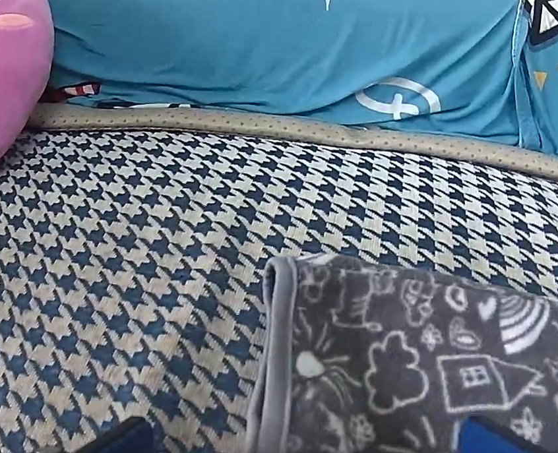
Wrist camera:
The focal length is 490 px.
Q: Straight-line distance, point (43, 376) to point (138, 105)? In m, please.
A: I'd say 0.315m.
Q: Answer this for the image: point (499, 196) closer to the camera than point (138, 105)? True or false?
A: true
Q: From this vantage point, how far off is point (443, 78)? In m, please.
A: Roughly 0.426m.
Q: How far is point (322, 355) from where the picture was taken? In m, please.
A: It's 0.215m away.
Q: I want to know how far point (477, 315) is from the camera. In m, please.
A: Looks like 0.233m.
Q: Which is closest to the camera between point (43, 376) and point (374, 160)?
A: Should be point (43, 376).
